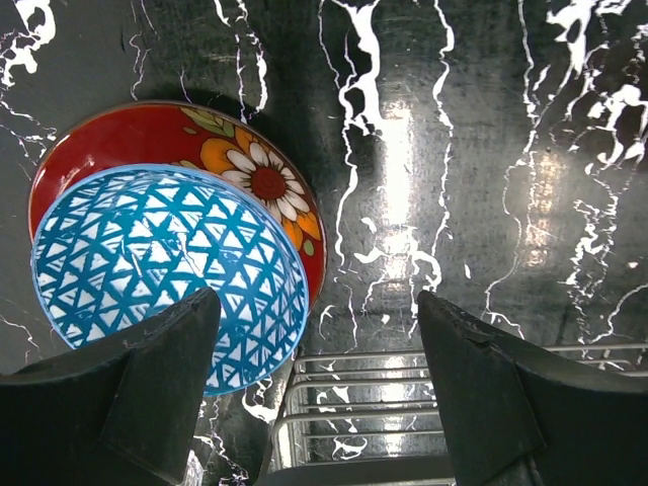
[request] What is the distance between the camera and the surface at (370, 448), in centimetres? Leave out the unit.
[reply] 31.4
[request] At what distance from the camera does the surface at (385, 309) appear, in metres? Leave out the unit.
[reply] 0.254
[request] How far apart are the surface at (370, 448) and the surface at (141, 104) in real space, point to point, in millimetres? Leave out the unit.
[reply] 289
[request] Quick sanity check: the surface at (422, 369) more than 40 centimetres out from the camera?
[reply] no
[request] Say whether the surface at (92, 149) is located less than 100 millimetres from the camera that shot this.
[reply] no
